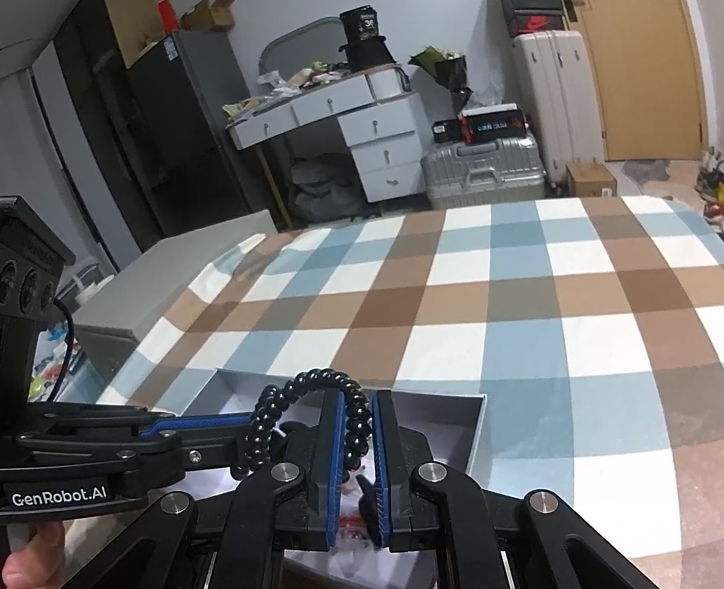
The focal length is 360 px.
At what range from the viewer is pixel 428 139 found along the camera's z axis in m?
1.628

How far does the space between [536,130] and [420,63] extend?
65.5cm

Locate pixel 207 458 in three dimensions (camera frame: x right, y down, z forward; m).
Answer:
(-0.060, 0.063, 0.121)

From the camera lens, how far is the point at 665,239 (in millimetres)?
285

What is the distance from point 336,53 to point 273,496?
6.935ft

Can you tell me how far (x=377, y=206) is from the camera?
6.003 ft

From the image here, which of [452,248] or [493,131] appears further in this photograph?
[493,131]

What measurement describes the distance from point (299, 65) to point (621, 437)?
7.174 feet

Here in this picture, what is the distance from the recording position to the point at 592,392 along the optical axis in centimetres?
19.2

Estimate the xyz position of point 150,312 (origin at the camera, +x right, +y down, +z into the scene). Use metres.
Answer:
(-0.291, 0.023, 0.439)

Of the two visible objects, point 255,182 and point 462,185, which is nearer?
point 462,185

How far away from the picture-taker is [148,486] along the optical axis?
8.8 cm

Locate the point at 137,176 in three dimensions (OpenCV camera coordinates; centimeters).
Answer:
(-161.2, -86.2, 214.6)

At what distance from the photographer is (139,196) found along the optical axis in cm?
224.4

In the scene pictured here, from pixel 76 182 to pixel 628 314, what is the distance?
3485mm

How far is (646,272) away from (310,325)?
33.8 centimetres

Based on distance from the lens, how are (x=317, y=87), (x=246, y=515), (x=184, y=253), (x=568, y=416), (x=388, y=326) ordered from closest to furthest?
1. (x=246, y=515)
2. (x=568, y=416)
3. (x=388, y=326)
4. (x=184, y=253)
5. (x=317, y=87)

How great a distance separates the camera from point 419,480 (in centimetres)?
7.4

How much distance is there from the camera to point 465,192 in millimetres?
1320

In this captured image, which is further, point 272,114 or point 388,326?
point 272,114

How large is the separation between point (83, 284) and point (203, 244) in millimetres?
1238

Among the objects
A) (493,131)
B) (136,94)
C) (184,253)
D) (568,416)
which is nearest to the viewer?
(568,416)

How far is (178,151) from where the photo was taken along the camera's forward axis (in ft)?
6.081
